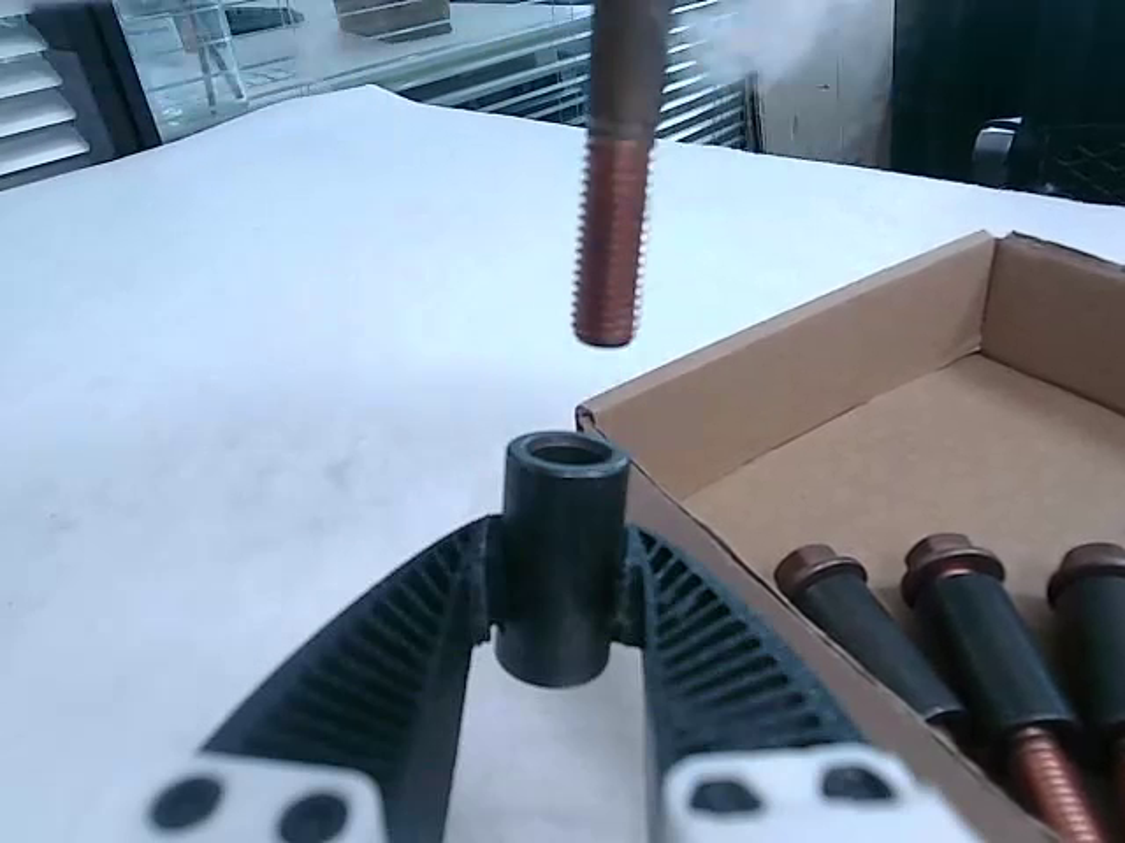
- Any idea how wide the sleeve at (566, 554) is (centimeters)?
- Approx. 2 centimeters
